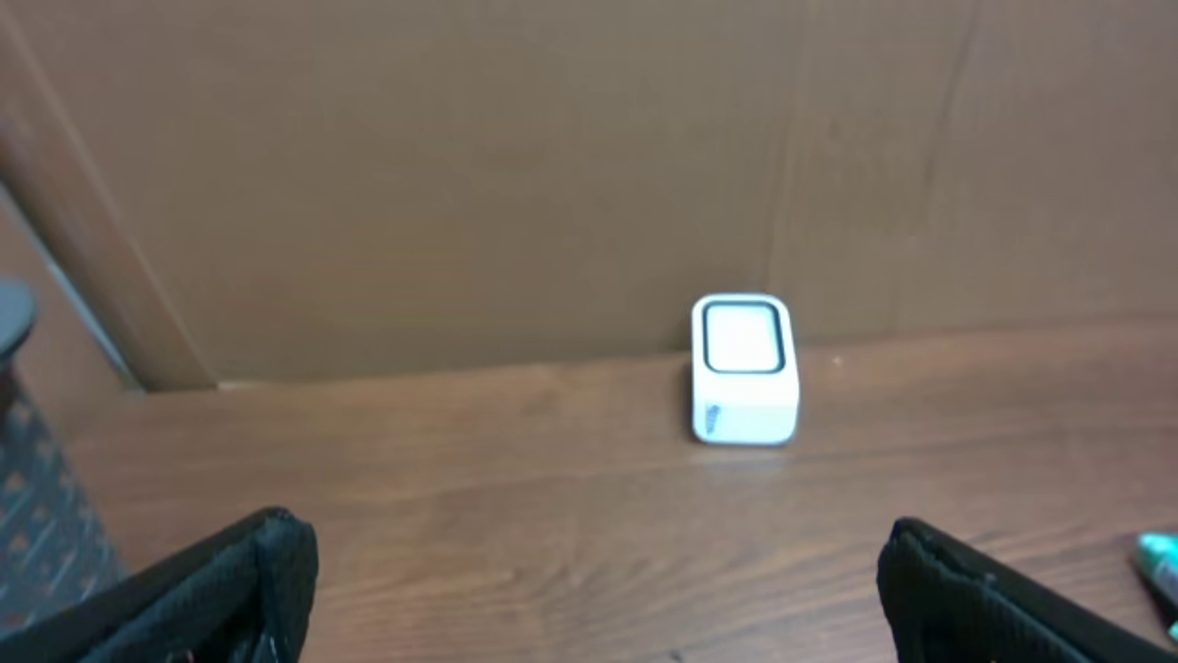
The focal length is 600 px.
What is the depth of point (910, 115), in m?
0.527
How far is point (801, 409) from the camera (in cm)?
57.6
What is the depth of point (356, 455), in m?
0.567
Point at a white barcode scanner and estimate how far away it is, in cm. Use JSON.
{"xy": [746, 387], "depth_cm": 51.9}
